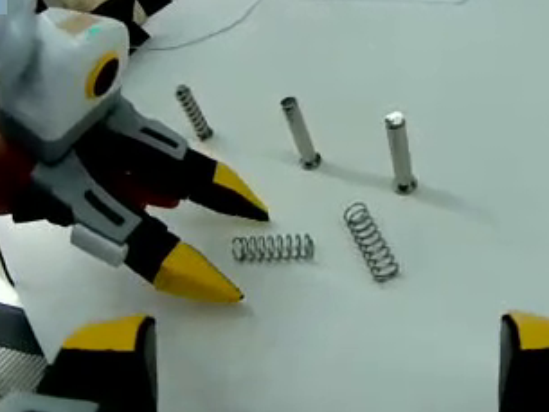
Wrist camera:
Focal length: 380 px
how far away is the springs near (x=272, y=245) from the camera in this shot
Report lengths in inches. 9.6 inches
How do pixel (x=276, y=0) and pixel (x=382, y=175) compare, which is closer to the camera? pixel (x=382, y=175)
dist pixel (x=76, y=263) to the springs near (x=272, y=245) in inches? 7.4 inches
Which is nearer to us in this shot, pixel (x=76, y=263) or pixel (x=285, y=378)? pixel (x=285, y=378)
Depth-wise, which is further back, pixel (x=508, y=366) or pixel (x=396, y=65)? pixel (x=396, y=65)
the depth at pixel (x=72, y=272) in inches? 11.8 inches
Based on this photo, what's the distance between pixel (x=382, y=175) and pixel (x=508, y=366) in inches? 7.2 inches
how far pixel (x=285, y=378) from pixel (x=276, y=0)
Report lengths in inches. 23.1 inches
